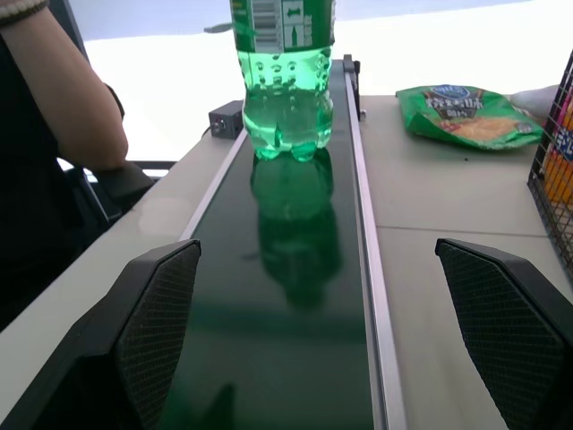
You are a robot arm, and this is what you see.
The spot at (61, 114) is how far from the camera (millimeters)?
459 millimeters
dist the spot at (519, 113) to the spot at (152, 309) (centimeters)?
47.5 centimeters
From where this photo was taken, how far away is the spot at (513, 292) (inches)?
2.7 inches
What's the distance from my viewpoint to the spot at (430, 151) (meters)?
0.387 meters
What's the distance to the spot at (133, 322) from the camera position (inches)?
2.4 inches
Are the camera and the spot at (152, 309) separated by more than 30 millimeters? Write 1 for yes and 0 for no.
1
